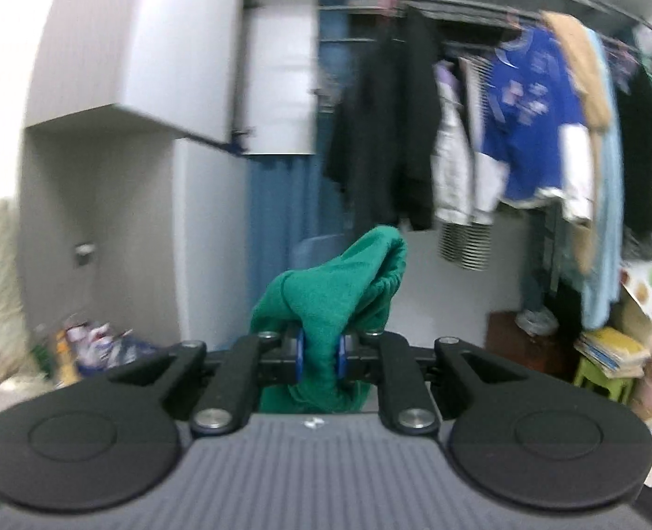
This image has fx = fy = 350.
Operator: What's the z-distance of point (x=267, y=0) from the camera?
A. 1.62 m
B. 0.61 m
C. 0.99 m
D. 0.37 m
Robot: A
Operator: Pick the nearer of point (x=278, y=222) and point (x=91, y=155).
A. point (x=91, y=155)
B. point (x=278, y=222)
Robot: A
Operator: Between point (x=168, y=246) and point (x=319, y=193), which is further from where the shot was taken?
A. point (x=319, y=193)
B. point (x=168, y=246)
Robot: A
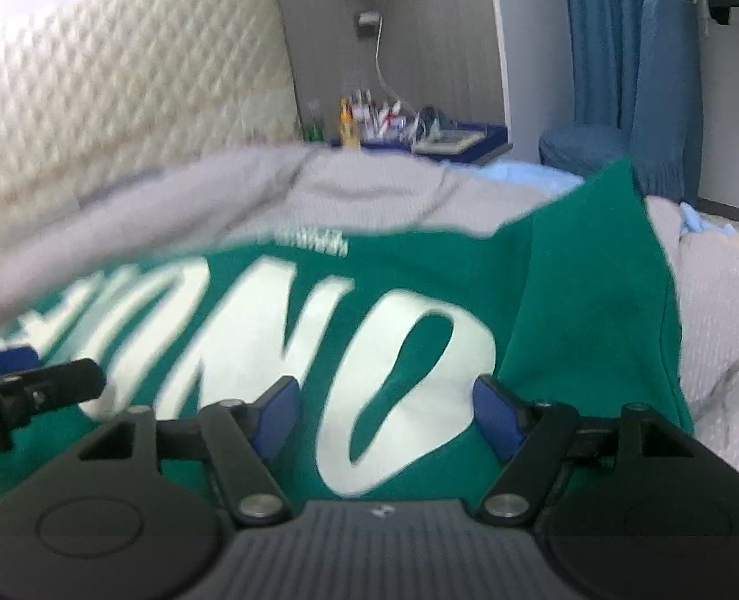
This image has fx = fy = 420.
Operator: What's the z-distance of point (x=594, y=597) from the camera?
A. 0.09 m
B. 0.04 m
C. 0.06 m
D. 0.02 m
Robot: B
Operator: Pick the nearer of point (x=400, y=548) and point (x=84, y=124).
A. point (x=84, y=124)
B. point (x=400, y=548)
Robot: B
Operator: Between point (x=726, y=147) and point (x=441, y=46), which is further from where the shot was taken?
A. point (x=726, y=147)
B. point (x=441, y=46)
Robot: A
